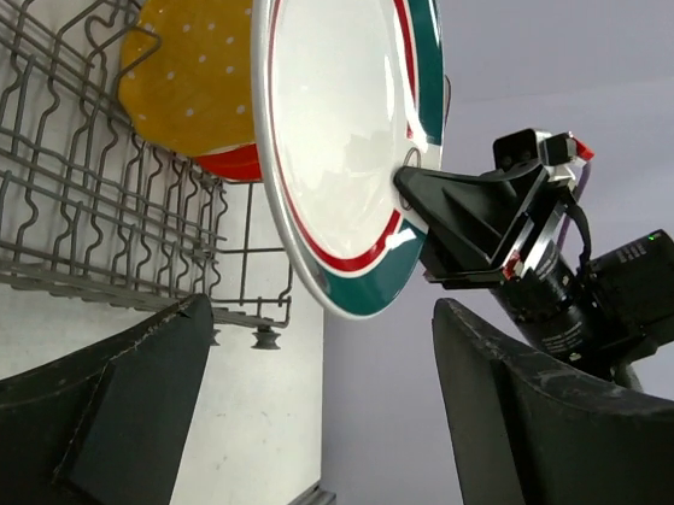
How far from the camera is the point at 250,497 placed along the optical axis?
0.593 m

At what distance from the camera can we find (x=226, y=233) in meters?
0.564

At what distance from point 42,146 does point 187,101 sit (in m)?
0.112

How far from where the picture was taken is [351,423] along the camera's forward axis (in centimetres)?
88.5

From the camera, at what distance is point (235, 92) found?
0.372 m

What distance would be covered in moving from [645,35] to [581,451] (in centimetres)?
96.5

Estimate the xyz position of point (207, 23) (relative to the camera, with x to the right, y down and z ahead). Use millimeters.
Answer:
(-108, -192, 394)

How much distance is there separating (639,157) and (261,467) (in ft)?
2.574

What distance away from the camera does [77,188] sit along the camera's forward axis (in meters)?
0.349

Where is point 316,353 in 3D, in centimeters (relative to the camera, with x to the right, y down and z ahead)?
(-3.6, 17.9, 83.9)

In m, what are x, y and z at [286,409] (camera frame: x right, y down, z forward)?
(-0.076, 0.235, 0.708)

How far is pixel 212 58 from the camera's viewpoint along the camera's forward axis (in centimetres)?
38.6

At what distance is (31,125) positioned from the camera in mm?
319

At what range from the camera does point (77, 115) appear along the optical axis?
1.168ft

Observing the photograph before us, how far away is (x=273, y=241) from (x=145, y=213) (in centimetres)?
27.5

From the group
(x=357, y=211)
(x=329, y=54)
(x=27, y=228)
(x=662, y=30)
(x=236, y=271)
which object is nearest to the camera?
(x=329, y=54)

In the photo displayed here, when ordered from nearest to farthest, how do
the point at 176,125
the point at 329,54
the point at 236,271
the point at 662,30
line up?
the point at 329,54 → the point at 176,125 → the point at 236,271 → the point at 662,30

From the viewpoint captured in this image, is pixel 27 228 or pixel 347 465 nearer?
pixel 27 228

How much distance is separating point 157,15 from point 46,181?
180 millimetres

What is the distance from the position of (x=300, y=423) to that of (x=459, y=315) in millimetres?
693

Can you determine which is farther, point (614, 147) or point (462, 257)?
point (614, 147)

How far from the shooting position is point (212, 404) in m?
0.524

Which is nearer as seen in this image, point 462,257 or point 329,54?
point 329,54
